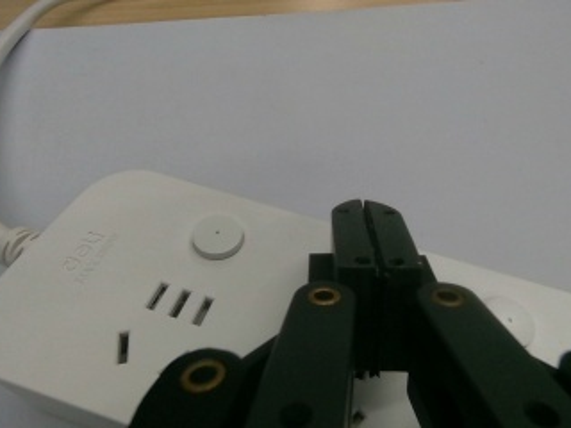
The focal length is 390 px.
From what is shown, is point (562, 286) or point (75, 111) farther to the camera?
point (75, 111)

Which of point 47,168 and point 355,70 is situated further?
point 355,70

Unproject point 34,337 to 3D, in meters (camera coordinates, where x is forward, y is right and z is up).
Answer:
(0.095, -0.058, -0.029)

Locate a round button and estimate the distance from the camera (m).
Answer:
[216, 236], 0.112 m

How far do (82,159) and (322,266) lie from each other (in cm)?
13.6

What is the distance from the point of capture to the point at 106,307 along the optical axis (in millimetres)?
100

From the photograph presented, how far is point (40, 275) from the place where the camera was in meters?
0.11

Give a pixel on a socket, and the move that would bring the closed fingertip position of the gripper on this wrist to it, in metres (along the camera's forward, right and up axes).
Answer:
[179, 304], offset (-0.008, -0.048, -0.016)

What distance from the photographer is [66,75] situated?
21.3 centimetres

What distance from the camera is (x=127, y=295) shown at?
103 millimetres

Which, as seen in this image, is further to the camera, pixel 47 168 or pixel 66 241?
pixel 47 168

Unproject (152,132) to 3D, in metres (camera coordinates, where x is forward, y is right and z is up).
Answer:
(0.189, -0.062, 0.038)

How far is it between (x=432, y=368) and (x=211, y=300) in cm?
6.0

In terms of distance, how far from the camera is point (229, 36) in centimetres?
24.7

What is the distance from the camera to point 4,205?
0.526 ft

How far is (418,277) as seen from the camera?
0.07 m

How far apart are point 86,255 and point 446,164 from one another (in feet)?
0.51

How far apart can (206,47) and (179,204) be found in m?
0.15

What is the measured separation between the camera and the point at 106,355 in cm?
9.3
